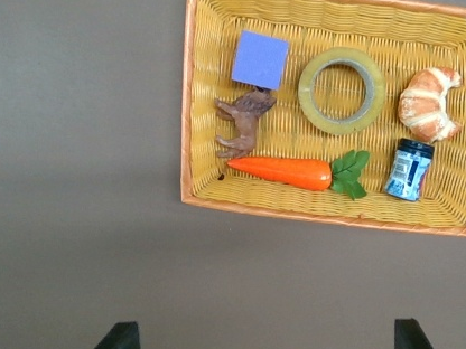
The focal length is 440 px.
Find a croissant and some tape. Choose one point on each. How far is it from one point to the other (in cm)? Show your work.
Croissant: pixel (422, 101), depth: about 55.8 cm
Tape: pixel (353, 58), depth: about 54.8 cm
Gap in the image plane: about 10.5 cm
Depth gap = 55.8 - 54.8 = 1.0 cm
Straight-line distance = sqrt(gap in the image plane^2 + depth gap^2) = sqrt(10.5^2 + 1.0^2) = 10.5 cm
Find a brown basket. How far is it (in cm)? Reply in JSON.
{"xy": [410, 36], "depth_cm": 57.8}
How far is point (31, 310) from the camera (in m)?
0.644
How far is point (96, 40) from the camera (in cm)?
59.0
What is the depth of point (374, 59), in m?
0.595
